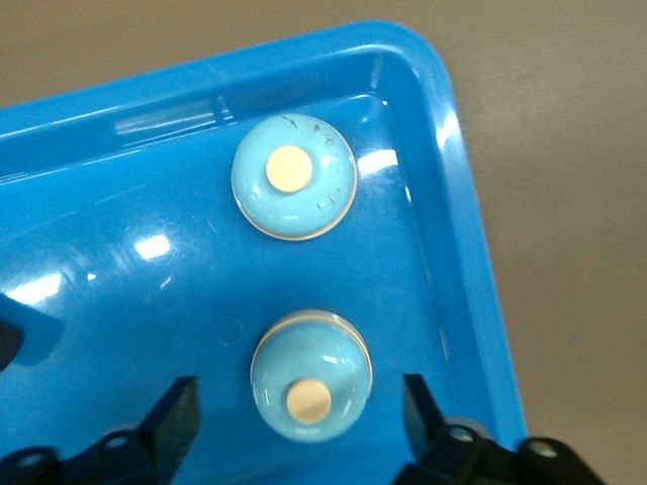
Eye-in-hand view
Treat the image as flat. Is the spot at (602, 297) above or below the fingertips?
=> Above
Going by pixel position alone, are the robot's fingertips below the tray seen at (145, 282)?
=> Yes
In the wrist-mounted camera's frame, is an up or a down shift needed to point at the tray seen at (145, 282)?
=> up
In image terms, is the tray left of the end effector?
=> Yes
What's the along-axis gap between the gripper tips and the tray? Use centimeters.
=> 5.6
